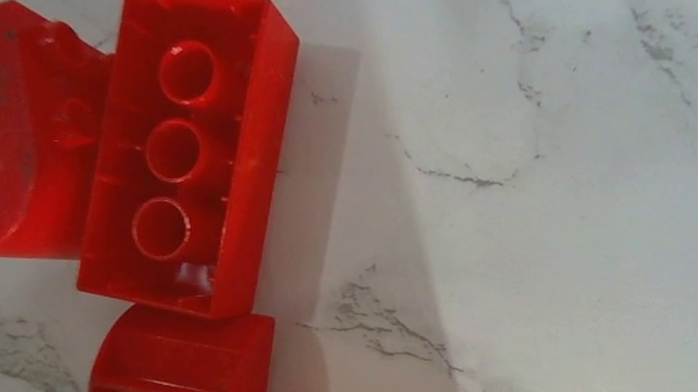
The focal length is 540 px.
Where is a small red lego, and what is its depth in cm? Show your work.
Position in the image: (204, 60)
Edges: (103, 135), (276, 164)
Size in the image = √((276 − 103)² + (164 − 135)²) = 175 px
Physical size ≈ 3.5 cm
Depth = focal length × physical size ÷ size in the image = 540 × 3.5 ÷ 175 = 10.8 cm
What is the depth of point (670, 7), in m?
0.11
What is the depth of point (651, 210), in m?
0.11
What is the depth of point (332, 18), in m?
0.12
